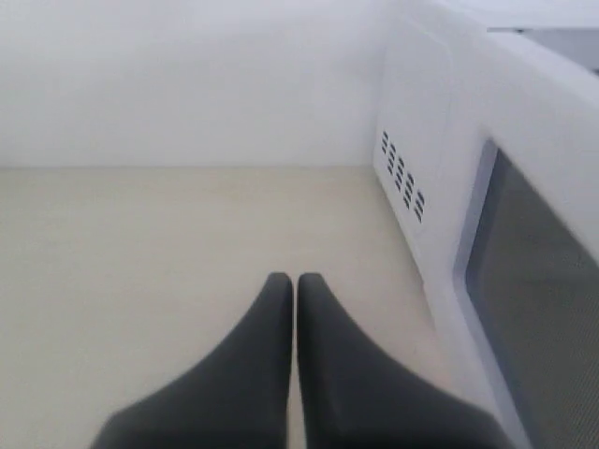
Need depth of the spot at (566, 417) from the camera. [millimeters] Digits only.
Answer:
249
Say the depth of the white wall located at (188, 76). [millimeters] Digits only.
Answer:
631
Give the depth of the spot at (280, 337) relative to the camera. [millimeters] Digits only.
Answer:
84
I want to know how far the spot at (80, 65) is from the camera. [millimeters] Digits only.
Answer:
616
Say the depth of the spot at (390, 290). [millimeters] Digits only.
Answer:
483
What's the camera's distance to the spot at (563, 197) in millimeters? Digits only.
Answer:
231
